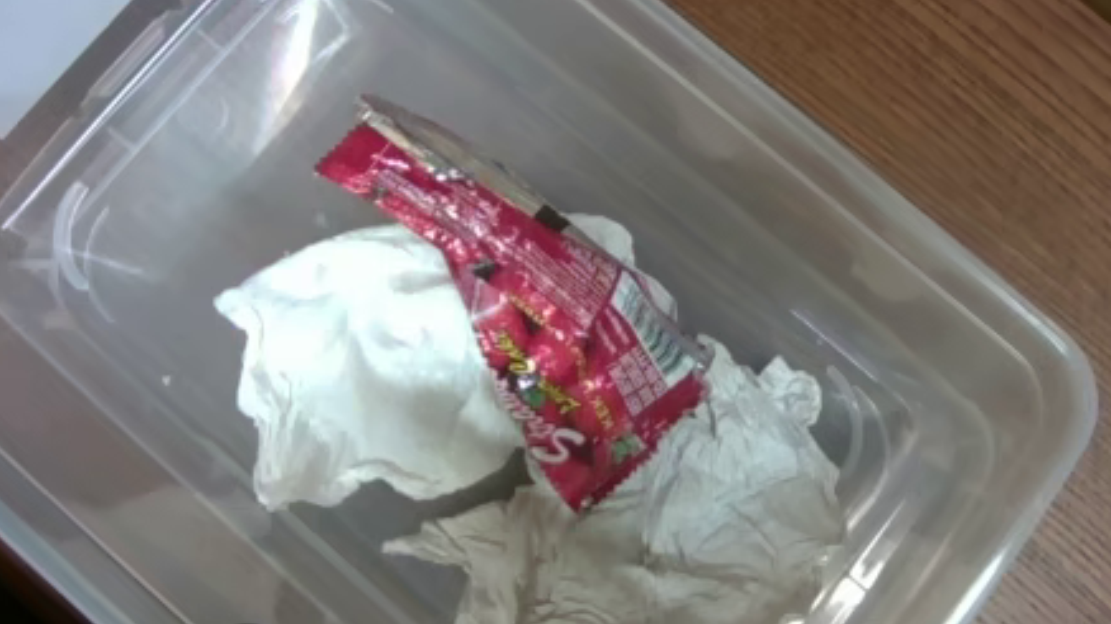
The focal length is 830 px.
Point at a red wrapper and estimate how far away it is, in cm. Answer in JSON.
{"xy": [594, 364], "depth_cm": 24.8}
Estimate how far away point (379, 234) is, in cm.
26.5
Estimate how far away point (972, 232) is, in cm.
29.4
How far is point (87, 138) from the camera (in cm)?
29.3
